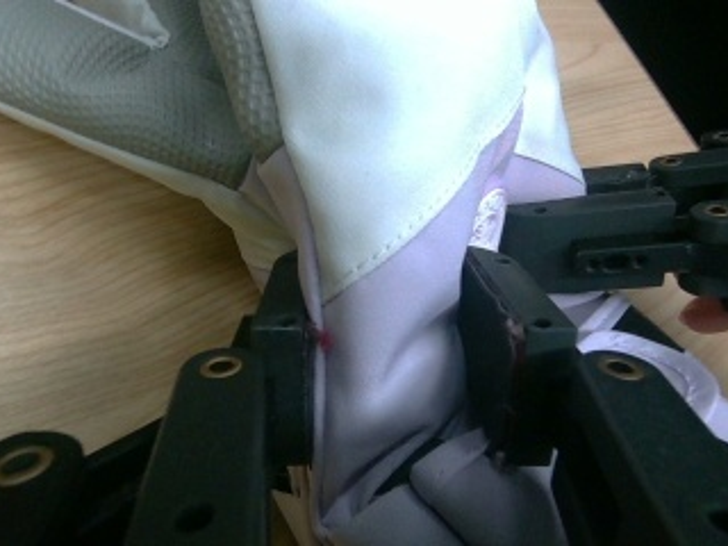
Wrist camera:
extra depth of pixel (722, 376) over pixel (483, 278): 5.4 inches
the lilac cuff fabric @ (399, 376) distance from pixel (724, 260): 3.1 inches
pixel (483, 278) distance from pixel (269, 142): 1.6 inches
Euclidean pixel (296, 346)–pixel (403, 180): 1.2 inches
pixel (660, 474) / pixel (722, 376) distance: 8.4 inches
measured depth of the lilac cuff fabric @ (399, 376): 3.2 inches
